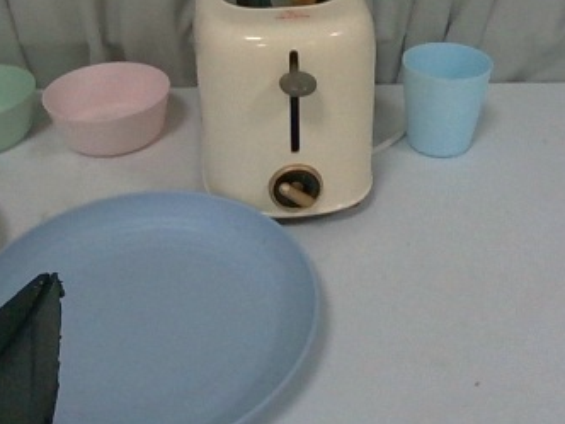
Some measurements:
The span of the pale blue cup @ (465, 70) from edge to edge is six centimetres.
The toaster @ (286, 70) is at a depth of forty-five centimetres.
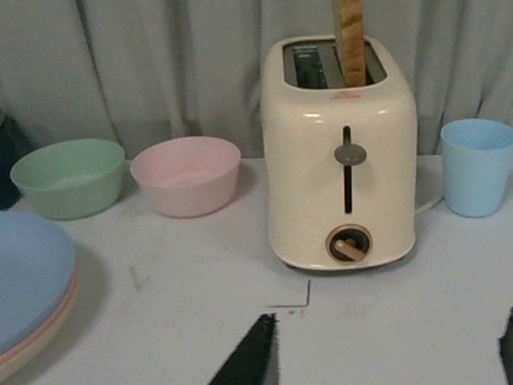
The span of the toaster @ (340, 144) from edge to edge is twelve centimetres.
The toaster @ (340, 144) is at a depth of forty-five centimetres.
